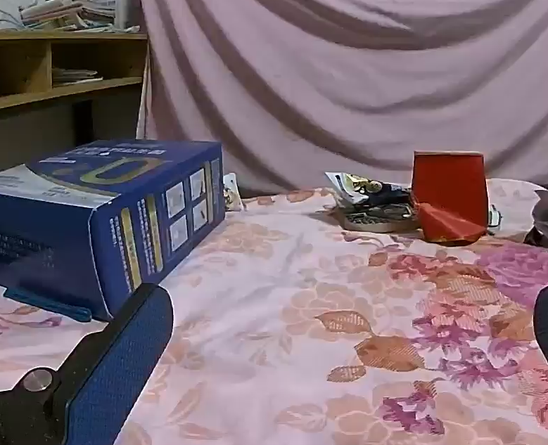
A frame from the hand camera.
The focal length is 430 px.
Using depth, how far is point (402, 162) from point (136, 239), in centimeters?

about 105.5cm

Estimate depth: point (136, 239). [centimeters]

about 26.0cm

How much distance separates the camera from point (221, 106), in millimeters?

about 1212mm

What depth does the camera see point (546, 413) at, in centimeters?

about 14.9cm

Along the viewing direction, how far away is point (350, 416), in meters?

about 0.170m

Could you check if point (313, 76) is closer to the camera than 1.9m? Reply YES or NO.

YES

